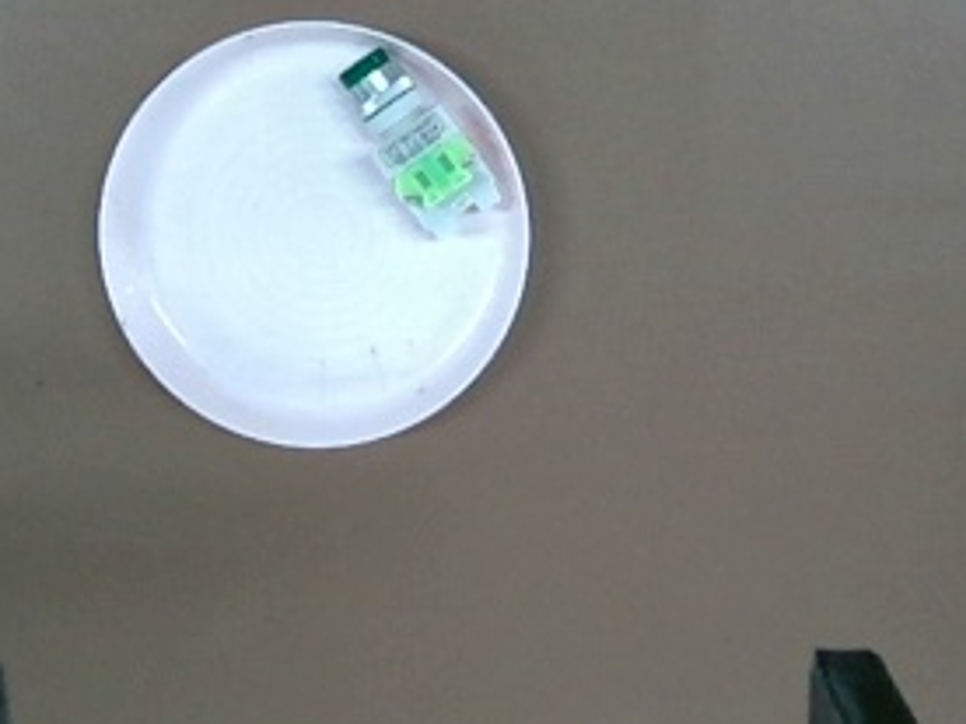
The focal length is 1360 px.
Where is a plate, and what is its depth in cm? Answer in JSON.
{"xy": [278, 288], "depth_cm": 59.9}
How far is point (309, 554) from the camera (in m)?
0.610
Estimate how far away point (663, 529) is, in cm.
61.0
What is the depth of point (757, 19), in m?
0.594
